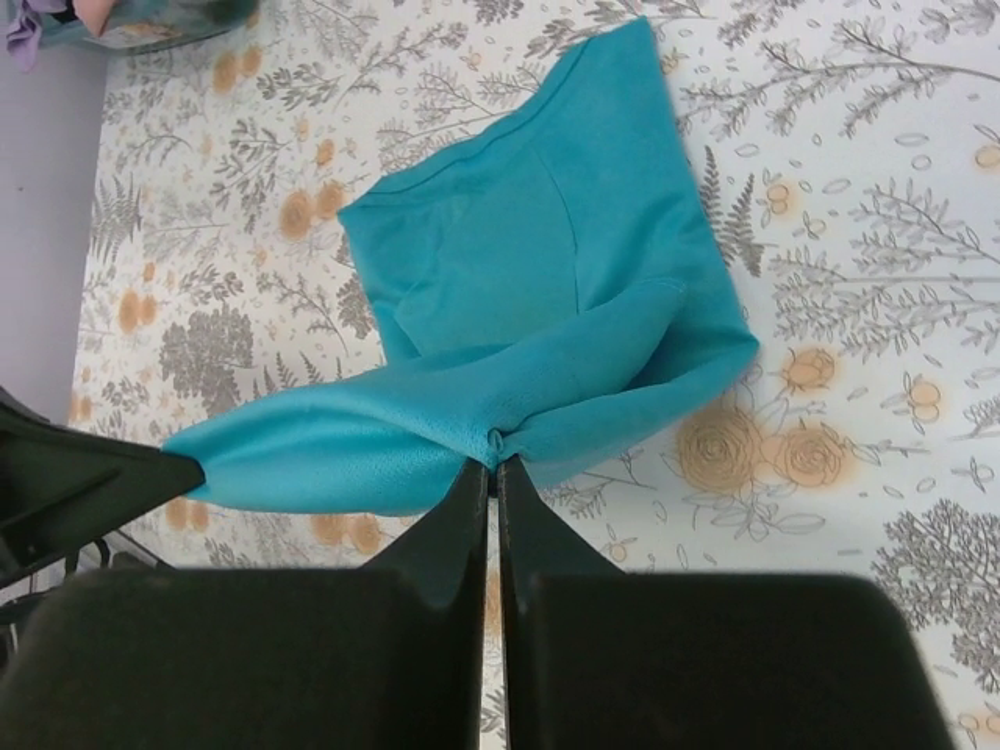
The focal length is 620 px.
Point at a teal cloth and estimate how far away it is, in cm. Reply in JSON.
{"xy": [547, 282], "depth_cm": 34.5}
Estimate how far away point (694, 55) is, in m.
0.308
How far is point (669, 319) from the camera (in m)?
0.276
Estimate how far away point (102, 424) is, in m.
0.665
